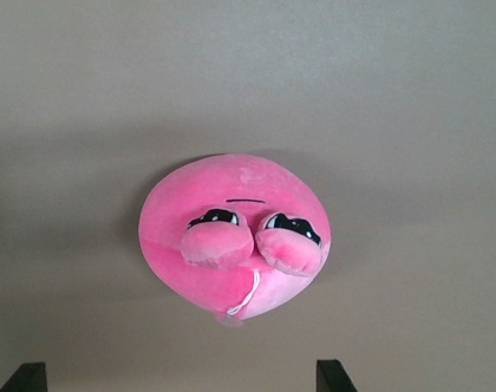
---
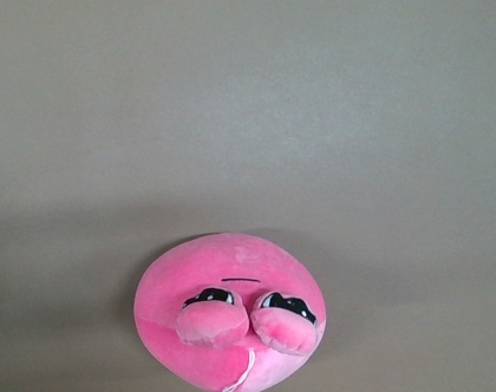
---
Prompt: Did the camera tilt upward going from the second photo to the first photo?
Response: no

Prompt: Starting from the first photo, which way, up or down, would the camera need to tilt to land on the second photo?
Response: up

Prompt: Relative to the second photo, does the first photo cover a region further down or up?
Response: down

